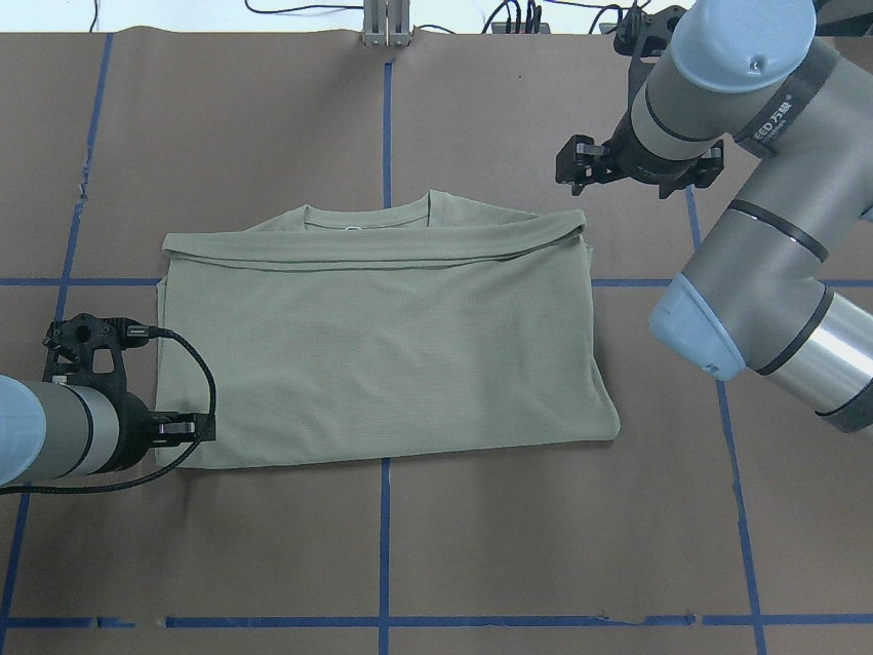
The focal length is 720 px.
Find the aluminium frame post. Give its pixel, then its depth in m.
(386, 22), 0.990 m
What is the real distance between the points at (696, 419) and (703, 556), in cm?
15.7
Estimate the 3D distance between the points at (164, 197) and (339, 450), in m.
0.42
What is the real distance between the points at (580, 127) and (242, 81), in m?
0.48
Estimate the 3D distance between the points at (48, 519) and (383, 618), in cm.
38.4
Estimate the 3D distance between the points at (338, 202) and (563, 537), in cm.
50.3
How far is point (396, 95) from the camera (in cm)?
99.9
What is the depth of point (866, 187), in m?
0.47
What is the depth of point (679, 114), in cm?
52.2
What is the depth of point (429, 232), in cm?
90.5
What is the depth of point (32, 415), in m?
0.49
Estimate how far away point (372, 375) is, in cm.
84.2
